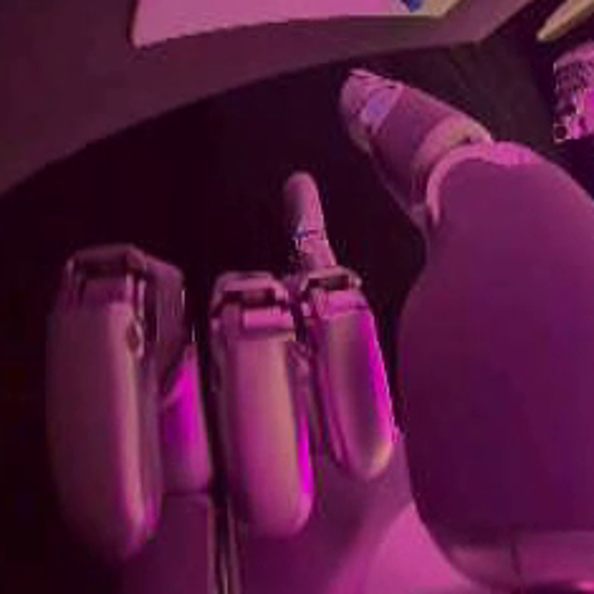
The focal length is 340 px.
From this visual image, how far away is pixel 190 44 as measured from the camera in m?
0.192

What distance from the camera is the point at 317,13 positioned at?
0.757ft

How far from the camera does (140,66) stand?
0.183 m

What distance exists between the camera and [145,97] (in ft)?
0.702

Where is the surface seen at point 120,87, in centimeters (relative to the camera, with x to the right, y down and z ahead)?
(-11.6, -9.7, 18.8)

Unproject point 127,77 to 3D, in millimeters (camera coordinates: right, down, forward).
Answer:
(-109, -100, 184)

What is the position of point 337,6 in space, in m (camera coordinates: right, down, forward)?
(0.022, -0.184, 0.233)

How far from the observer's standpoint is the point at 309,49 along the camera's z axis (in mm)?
290

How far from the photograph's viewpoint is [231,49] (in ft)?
0.727

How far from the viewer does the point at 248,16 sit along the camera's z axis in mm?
192

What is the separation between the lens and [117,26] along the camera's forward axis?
0.474 feet

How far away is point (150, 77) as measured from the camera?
198 mm
